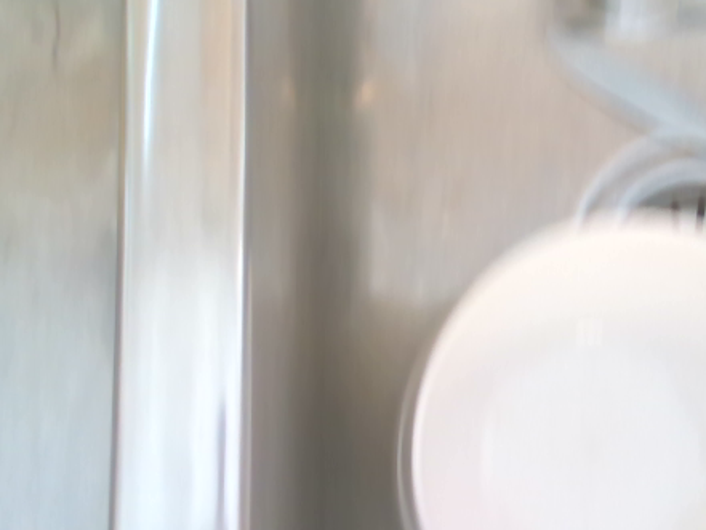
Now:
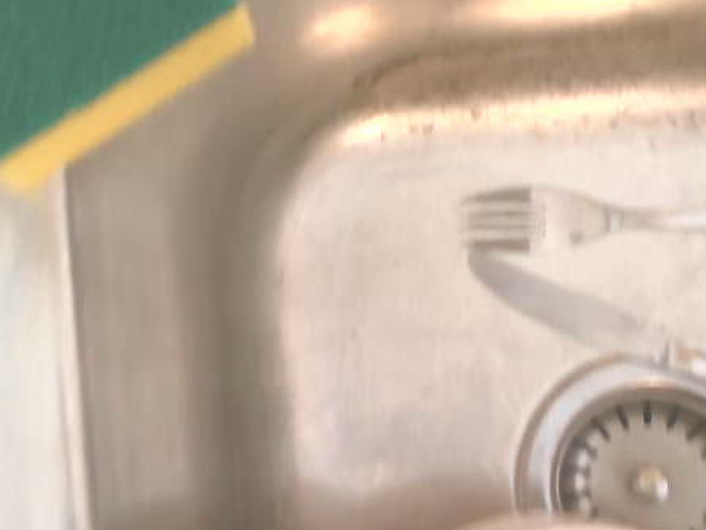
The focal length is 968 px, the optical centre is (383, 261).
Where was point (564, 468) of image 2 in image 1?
hidden
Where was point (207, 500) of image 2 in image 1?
[278, 245]
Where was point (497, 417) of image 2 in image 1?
[560, 193]
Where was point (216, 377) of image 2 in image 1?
[297, 131]
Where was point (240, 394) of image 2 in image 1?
[318, 149]
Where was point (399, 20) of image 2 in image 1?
out of view
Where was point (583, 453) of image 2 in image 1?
hidden
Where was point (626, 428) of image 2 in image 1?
[684, 215]
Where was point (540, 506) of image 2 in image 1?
hidden
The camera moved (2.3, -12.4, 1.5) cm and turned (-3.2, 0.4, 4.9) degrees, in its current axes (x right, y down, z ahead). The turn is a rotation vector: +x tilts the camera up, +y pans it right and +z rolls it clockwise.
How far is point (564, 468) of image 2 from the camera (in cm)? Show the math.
Match in image 1: hidden, so can't triangulate
Estimated depth ~ 40.6 cm
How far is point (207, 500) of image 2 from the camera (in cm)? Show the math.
Match in image 1: (278, 245)
Lens distortion: small
Without the rotation = (278, 245) rotated by (3.2, -0.4, -4.9) degrees = (268, 200)
Shift in y = 200 - 500 = -300 px
Pixels from centre = 200 - 261 = -61 px
Depth = (focal length * move down - pixels from centre * move ahead) / shift = (968 * (-12.4) - (-61) * 1.5) / (-300) = (-12003.2 - (-91.5)) / (-300) = -11911.7 / (-300) = 39.7 cm
